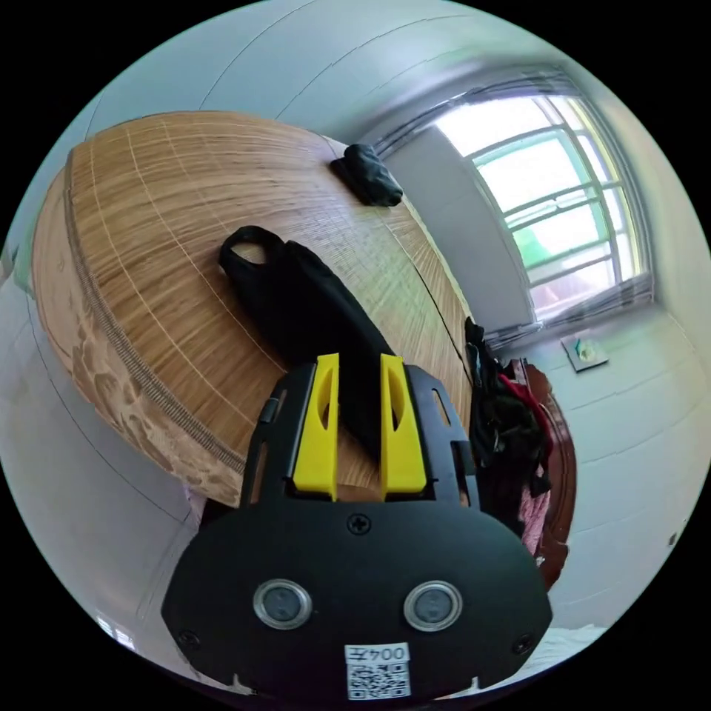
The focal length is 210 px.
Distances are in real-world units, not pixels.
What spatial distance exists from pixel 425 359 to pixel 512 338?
7.738 ft

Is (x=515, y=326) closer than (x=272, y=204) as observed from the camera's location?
No

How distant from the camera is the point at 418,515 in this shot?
4.7 cm

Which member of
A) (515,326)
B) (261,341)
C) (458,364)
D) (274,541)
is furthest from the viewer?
(515,326)

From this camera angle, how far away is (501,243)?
1.683 meters

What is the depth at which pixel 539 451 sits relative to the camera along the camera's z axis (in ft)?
2.092

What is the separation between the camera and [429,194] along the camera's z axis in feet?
5.417

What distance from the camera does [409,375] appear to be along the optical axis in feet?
0.344

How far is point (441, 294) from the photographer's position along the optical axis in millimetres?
851

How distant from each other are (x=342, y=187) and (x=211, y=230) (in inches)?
18.59

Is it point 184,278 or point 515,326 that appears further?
point 515,326

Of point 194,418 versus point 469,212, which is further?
point 469,212

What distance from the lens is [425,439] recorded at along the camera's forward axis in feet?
0.247

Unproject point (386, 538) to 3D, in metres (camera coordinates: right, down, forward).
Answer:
(0.006, 0.045, 0.042)

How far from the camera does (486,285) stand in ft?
6.594

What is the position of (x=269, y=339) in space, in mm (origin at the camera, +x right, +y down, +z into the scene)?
(-99, -25, 215)

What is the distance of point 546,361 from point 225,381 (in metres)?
2.848

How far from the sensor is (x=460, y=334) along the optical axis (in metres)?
0.905

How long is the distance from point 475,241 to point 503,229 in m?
0.339

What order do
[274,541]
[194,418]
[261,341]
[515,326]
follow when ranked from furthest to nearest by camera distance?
[515,326] > [261,341] > [194,418] > [274,541]

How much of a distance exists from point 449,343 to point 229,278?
28.12 inches

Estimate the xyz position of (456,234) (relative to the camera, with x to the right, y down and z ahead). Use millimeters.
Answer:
(997, -1332, 1813)

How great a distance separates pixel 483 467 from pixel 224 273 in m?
1.018
